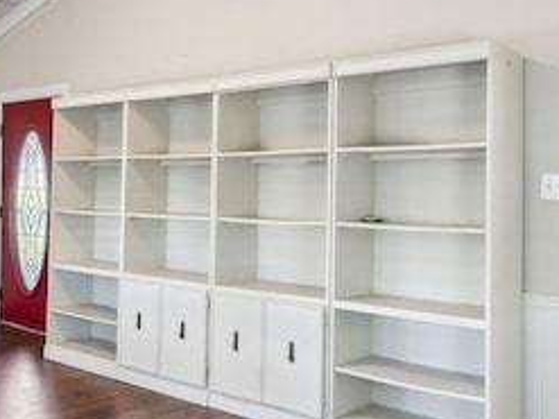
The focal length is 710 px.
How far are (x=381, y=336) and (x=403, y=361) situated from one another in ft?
0.60

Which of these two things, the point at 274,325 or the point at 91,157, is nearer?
the point at 274,325

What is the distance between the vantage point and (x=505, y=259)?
3582 mm

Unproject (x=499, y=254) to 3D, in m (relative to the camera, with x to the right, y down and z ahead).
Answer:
(0.98, 0.21, 3.51)

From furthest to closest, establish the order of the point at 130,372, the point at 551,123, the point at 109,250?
the point at 109,250 → the point at 130,372 → the point at 551,123

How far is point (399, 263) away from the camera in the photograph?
4.13 m

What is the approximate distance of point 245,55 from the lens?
15.3 ft

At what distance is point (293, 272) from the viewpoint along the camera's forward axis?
177 inches

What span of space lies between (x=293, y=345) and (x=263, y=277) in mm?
771

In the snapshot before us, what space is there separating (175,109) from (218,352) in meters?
1.79

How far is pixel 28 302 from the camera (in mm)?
6113

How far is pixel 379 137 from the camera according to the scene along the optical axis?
414 centimetres

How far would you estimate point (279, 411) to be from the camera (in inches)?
157

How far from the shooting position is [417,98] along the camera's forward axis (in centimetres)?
403

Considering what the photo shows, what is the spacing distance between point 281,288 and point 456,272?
965 millimetres

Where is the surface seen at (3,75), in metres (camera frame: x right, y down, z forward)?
(-2.60, -1.26, 6.28)

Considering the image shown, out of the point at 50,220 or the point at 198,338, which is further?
the point at 50,220

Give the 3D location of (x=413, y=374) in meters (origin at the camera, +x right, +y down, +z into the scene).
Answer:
(0.66, 0.85, 3.83)

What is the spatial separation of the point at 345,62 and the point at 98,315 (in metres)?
2.61

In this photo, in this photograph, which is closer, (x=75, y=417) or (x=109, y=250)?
(x=75, y=417)

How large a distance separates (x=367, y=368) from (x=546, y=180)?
4.26ft

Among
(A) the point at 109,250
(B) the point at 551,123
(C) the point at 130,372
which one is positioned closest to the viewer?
(B) the point at 551,123

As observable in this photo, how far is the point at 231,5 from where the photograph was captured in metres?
4.75
